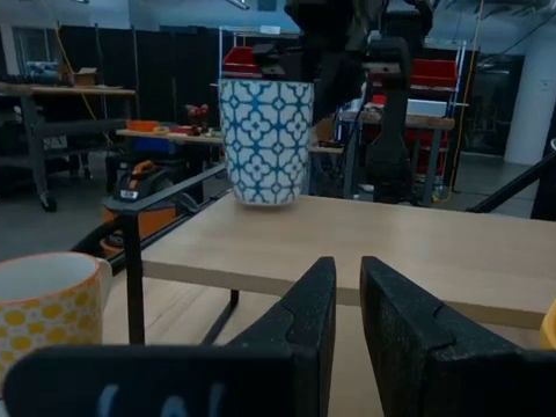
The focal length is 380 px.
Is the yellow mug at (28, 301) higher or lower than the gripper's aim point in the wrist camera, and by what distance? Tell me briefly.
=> Approximately 8.7 cm down.
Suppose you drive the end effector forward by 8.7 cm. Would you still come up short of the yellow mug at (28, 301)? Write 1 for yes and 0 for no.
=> 1
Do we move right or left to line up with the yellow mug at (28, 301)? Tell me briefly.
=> Left, as far as I can tell.
